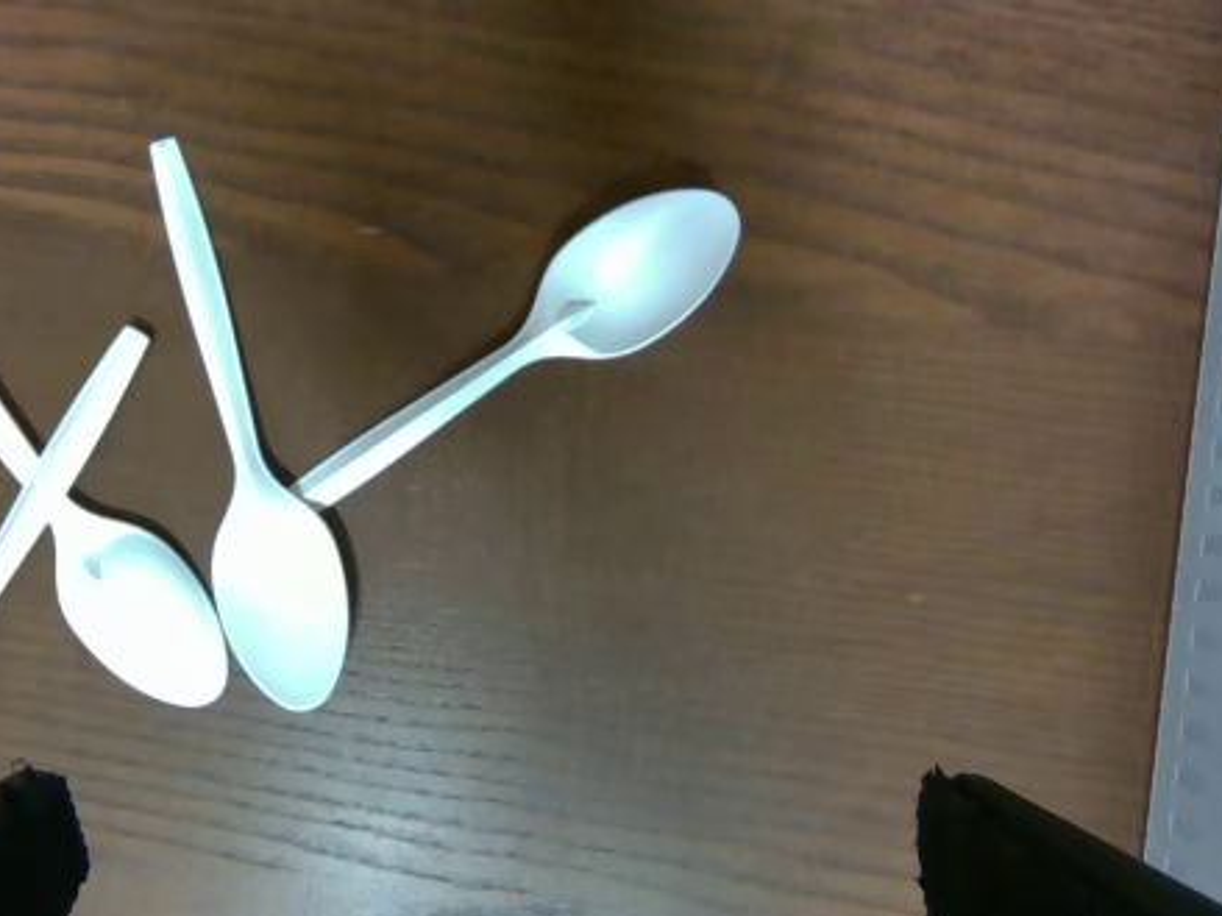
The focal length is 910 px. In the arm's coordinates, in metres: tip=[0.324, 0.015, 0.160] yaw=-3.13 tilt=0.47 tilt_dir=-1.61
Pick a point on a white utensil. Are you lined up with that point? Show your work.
White utensil: pixel (274, 561)
Going straight down, the gripper lands at: (470, 625)
Error right in the picture: about -0.056 m
Error up in the picture: about 0.019 m
Picture right, in the arm's axes = (cos(yaw), sin(yaw)) = (cos(-3.13), sin(-3.13)) = (-1.000, -0.012)
Picture up, in the arm's axes = (-sin(yaw), cos(yaw)) = (0.012, -1.000)
Move = error right * picture right + error up * picture up = -0.056 * (-1.000, -0.012) + 0.019 * (0.012, -1.000) = (0.056, -0.018) m
Goal = tip + move = (0.324, 0.015) + (0.056, -0.018) = (0.380, -0.003) m
Distance to move = sqrt(0.056^2 + (-0.018)^2) = 0.059 m
Lined up (within 0.02 m)? 0.059 >= 0.02, so no
